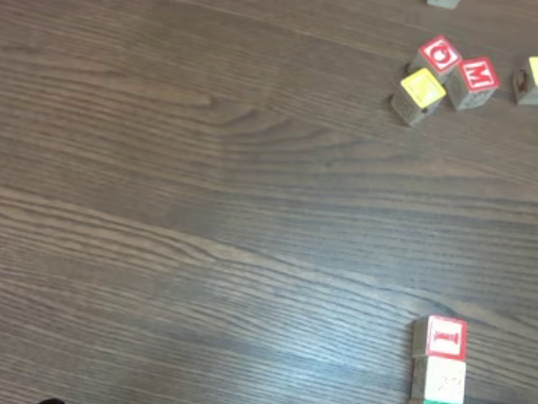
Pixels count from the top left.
Which way, right or left, should the robot turn its wrist to bring the red-bordered block at <441, 332> to the middle of the picture? right
To slide the red-bordered block at <441, 332> away from the centre of the photo, which side of it should you push on, right or left? left
